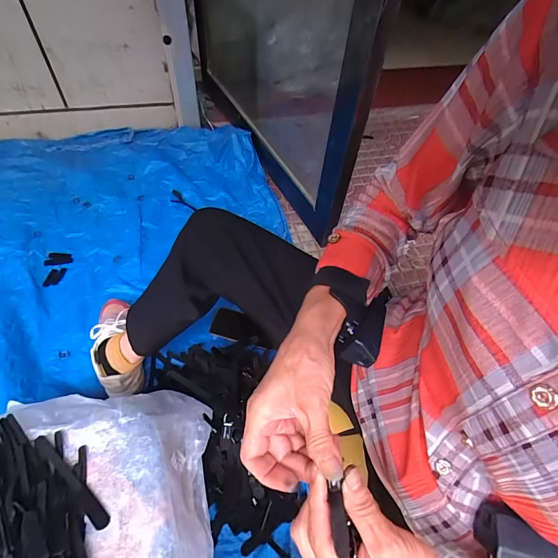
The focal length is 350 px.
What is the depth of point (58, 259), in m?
0.930
